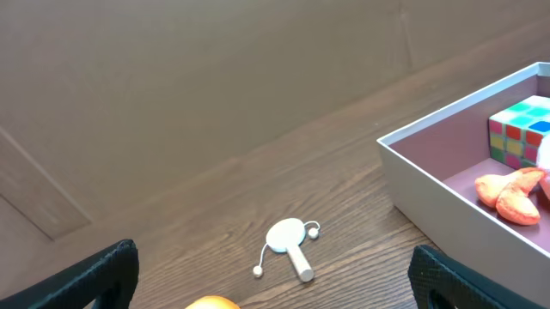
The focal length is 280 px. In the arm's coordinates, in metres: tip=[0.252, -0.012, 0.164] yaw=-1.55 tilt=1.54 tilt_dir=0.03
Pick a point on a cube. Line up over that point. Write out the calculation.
Cube: at (520, 124)
Where the gripper would land: below the image
Gap right in the image ≈ 0.212 m
Gap up in the image ≈ 0.187 m
Image right, in the arm's axes = (cos(yaw), sin(yaw)) = (cos(-1.55), sin(-1.55)) = (0.021, -1.000)
Image up, in the arm's axes = (-sin(yaw), cos(yaw)) = (1.000, 0.021)
Move = gap right × image right + gap up × image up = 0.212 × (0.021, -1.000) + 0.187 × (1.000, 0.021) = (0.191, -0.208) m
Goal = tip + move = (0.252, -0.012) + (0.191, -0.208) = (0.443, -0.220) m
Length of the move = √(0.191² + (-0.208)²) = 0.282 m
Already lined up (within 0.02 m)? 0.282 ≥ 0.02, so no
